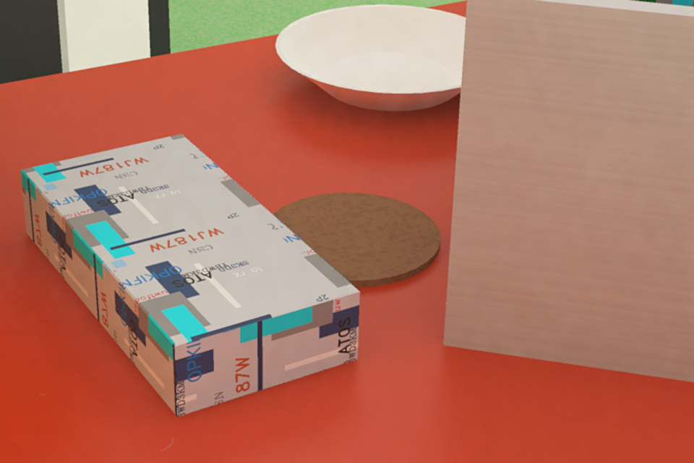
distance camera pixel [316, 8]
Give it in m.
Approx. 3.38 m.
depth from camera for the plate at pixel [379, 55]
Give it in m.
Approx. 0.96 m.
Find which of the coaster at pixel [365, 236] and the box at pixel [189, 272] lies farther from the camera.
The coaster.
